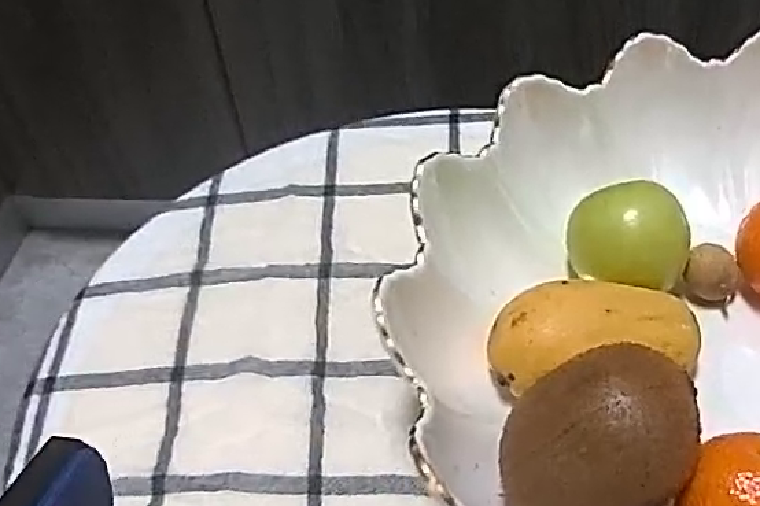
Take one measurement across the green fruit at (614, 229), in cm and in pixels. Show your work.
True span: about 4.8 cm
Edges: (568, 222), (691, 242)
Apparent span = sqrt((691 - 568)^2 + (242 - 222)^2) = 125 px
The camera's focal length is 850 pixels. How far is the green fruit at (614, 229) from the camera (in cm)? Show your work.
Depth = focal length * true span / apparent span = 850 * 4.8 / 125 = 32.6 cm
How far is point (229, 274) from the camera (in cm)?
37.4
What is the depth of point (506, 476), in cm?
24.2
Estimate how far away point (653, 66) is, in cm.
36.1
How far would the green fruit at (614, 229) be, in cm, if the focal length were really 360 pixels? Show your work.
Depth = focal length * true span / apparent span = 360 * 4.8 / 125 = 13.8 cm
